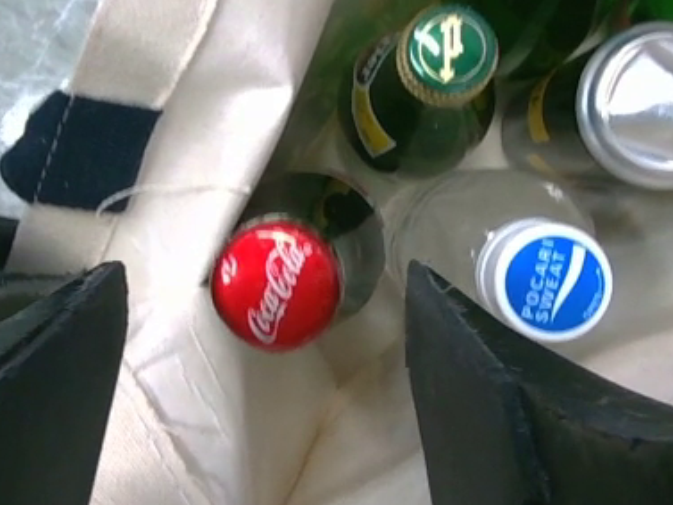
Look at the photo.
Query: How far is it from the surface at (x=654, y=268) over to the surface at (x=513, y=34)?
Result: roughly 10.8 centimeters
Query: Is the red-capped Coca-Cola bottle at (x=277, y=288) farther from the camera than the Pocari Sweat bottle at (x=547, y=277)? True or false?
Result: false
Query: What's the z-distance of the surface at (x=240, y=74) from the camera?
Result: roughly 18.6 centimeters
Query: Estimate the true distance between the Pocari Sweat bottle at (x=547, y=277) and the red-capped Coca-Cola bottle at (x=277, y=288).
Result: roughly 7.5 centimeters
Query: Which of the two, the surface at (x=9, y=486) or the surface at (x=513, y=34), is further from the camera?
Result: the surface at (x=513, y=34)
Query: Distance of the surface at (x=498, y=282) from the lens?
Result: roughly 18.2 centimeters
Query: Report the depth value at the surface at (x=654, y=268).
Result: roughly 27.0 centimeters
